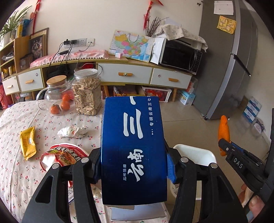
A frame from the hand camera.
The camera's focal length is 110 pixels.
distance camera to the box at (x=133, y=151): 8.4 centimeters
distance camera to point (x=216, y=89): 83.9 centimeters
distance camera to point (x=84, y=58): 70.7 centimeters
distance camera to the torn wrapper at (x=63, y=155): 16.0 centimeters
